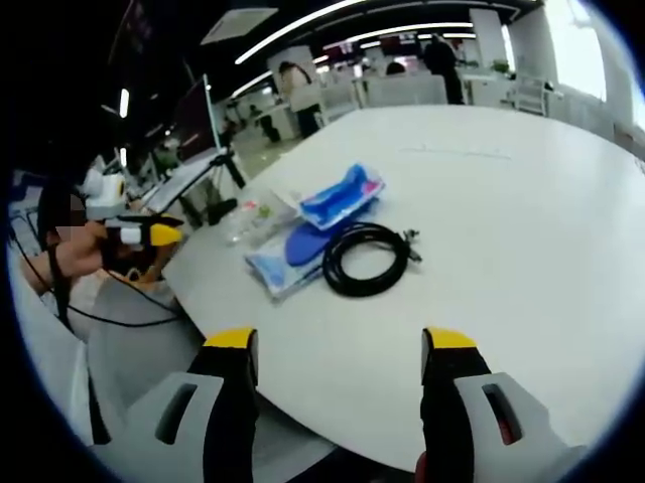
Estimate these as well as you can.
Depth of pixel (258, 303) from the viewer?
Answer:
10.9 inches
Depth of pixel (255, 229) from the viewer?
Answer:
16.6 inches
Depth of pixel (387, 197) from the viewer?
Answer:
14.4 inches
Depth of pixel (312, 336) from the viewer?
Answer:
8.7 inches
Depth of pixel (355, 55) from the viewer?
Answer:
104.2 inches
